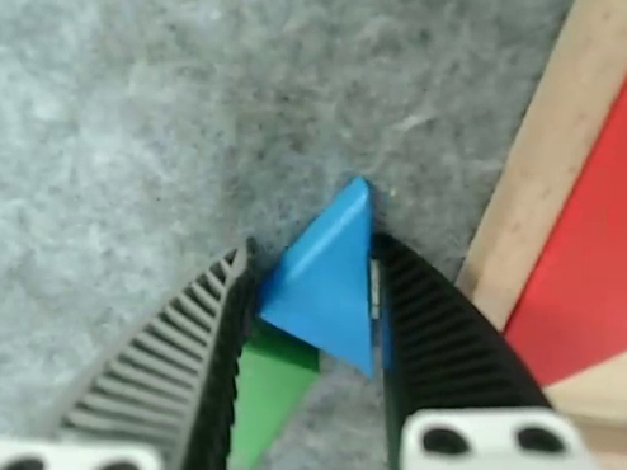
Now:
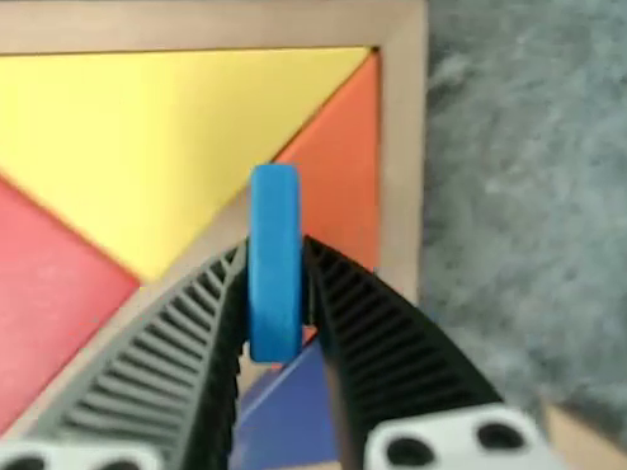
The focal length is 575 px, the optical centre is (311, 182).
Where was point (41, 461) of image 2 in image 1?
on the gripper
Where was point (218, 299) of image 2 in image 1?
on the gripper
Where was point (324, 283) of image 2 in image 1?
on the gripper
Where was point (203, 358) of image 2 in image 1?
on the gripper
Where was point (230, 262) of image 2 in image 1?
on the gripper
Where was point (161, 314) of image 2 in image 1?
on the gripper
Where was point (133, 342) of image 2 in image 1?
on the gripper
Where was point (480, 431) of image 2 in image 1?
on the gripper
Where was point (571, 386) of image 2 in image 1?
out of view
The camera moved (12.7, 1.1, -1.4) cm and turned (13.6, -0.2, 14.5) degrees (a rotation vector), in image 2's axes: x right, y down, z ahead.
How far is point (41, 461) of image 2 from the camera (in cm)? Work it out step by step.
Match in image 1: it moves with the camera, so can't triangulate
Depth ≈ 6.9 cm
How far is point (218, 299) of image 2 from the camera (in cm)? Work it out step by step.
Match in image 1: it moves with the camera, so can't triangulate
Depth ≈ 9.6 cm
